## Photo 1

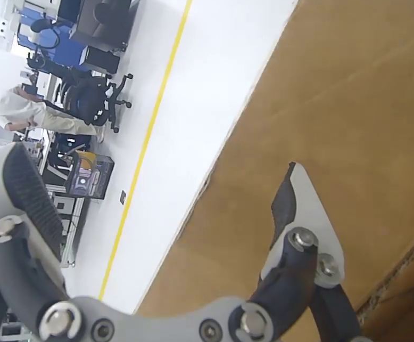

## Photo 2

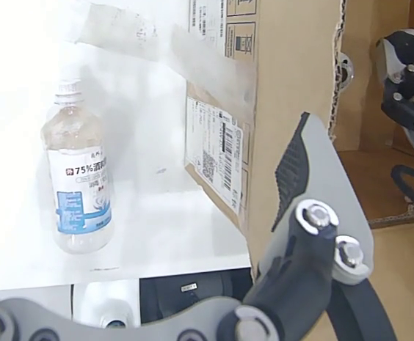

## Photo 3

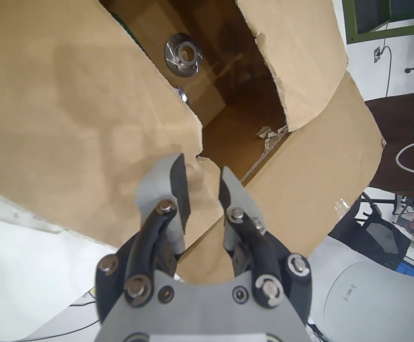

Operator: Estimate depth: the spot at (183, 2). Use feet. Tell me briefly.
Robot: About 0.8 ft.
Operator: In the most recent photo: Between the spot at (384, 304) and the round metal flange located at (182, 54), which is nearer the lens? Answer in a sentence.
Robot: That would be the round metal flange located at (182, 54).
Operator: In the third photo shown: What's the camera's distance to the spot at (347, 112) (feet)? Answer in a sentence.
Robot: Its depth is about 0.7 ft.
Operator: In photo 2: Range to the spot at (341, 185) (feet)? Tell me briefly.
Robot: Roughly 0.4 ft.
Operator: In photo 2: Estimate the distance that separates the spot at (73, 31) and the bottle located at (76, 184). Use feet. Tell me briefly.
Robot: Close to 0.5 ft.
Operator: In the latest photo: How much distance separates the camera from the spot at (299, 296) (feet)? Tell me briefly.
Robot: Somewhere near 0.2 ft.
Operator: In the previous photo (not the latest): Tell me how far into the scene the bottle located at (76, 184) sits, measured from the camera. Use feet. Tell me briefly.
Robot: About 1.1 ft from the camera.
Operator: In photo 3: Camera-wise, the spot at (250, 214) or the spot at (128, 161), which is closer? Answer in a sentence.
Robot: The nearer one is the spot at (250, 214).
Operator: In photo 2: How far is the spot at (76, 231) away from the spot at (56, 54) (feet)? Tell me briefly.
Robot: About 0.6 ft, straight-line.
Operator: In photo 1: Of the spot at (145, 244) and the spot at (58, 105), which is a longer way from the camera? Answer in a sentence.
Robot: The spot at (58, 105) is the more distant one.
